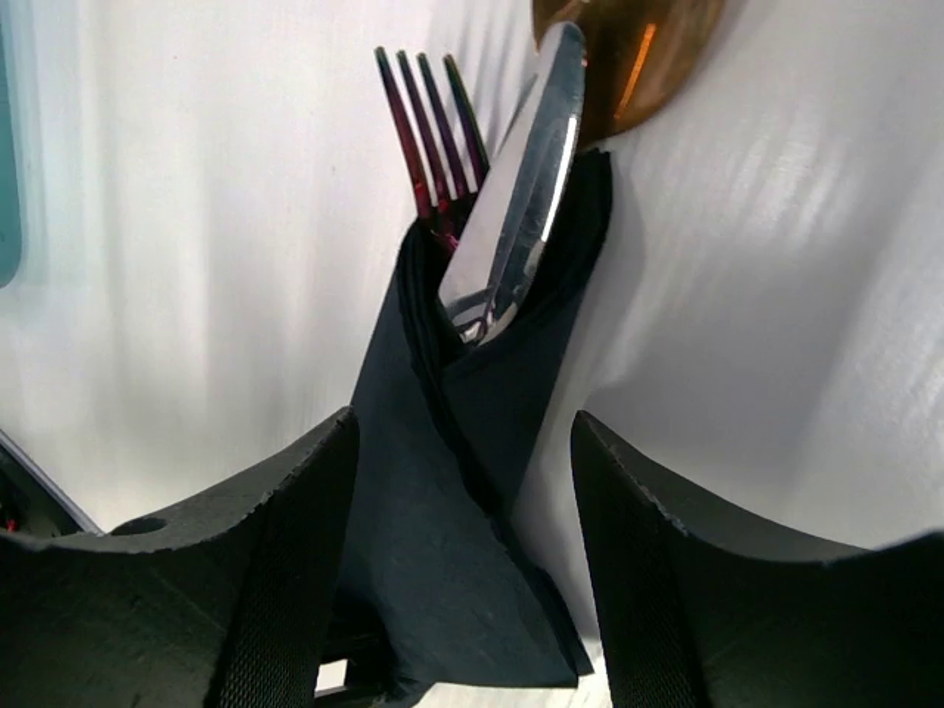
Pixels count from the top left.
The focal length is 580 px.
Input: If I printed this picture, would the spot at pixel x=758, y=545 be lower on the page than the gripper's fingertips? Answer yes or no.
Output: Yes.
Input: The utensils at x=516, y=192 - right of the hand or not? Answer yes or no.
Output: Yes
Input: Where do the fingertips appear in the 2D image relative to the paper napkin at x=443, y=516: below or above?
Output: In the 2D image, the fingertips are above the paper napkin at x=443, y=516.
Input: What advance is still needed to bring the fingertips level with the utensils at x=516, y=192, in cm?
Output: Around 2.3cm forward.
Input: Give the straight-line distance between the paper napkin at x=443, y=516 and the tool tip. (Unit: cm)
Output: Close to 3.6cm.
